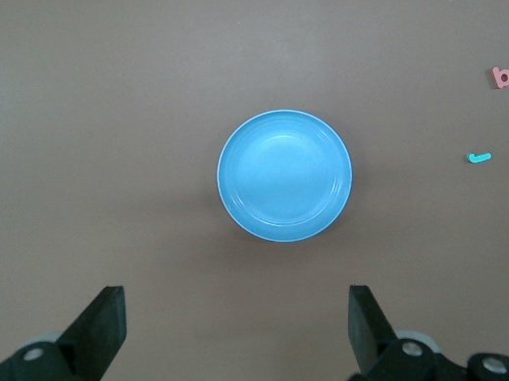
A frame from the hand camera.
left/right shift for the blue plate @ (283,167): 4.3 cm right
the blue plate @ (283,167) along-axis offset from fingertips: 41.0 cm
